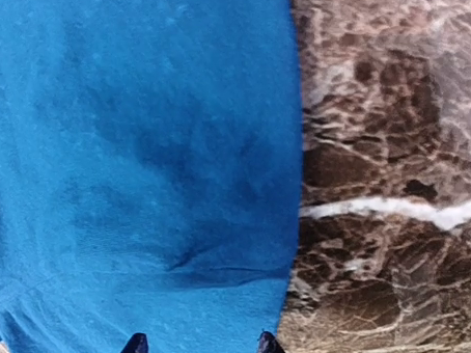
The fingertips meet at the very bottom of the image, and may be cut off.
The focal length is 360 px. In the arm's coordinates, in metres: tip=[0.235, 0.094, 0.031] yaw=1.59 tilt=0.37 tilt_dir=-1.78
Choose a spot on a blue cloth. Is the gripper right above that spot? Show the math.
Blue cloth: pixel (89, 104)
Spot straight below the gripper: (223, 306)
Gap right in the image ≈ -0.041 m
Gap up in the image ≈ 0.064 m
Image right, in the arm's axes = (cos(yaw), sin(yaw)) = (cos(1.59), sin(1.59)) = (-0.019, 1.000)
Image up, in the arm's axes = (-sin(yaw), cos(yaw)) = (-1.000, -0.019)
Move = gap right * image right + gap up * image up = -0.041 * (-0.019, 1.000) + 0.064 * (-1.000, -0.019) = (-0.063, -0.042) m
Goal = tip + move = (0.235, 0.094) + (-0.063, -0.042) = (0.172, 0.052) m
Distance to move = sqrt((-0.063)^2 + (-0.042)^2) = 0.076 m
Lined up (within 0.02 m)? 0.076 >= 0.02, so no
